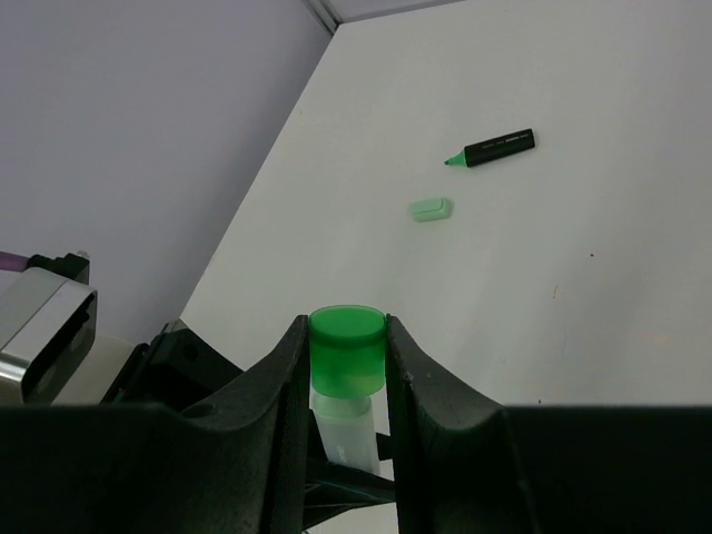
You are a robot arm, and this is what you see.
Q1. Depth estimate for the loose pale cap @ <428, 208>, please.
A. 49 cm
B. 26 cm
C. 14 cm
D. 8 cm
A1. A

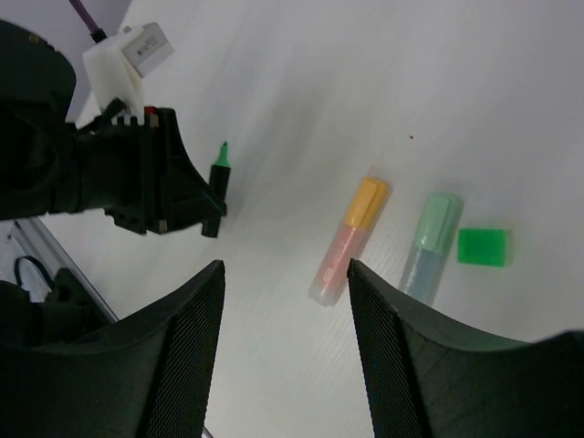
Q2. Depth estimate for the loose bright green cap @ <481, 246>, please.
A. 47 cm
B. 25 cm
C. 14 cm
D. 88 cm
A2. B

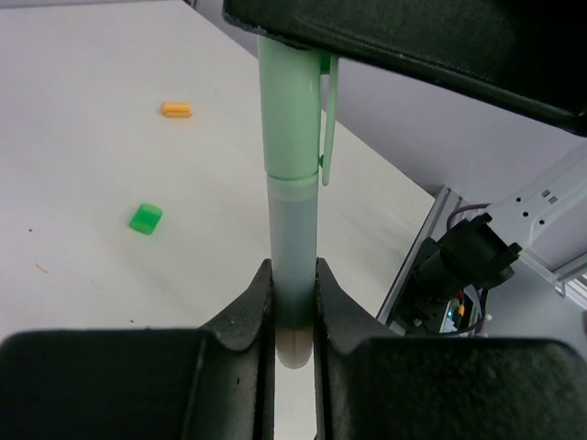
Q3. Depth estimate for the pale green clip cap @ <289, 110>, please.
A. 17 cm
B. 4 cm
C. 8 cm
A3. C

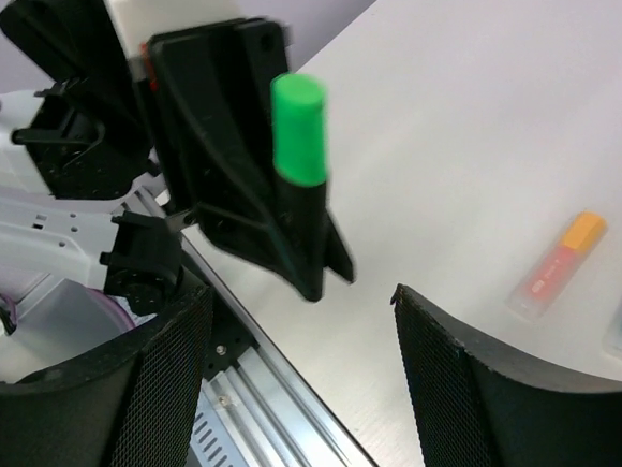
Q4. Depth estimate for the spot at pixel <38, 327>, please.
A. 126 cm
B. 32 cm
C. 63 cm
A4. C

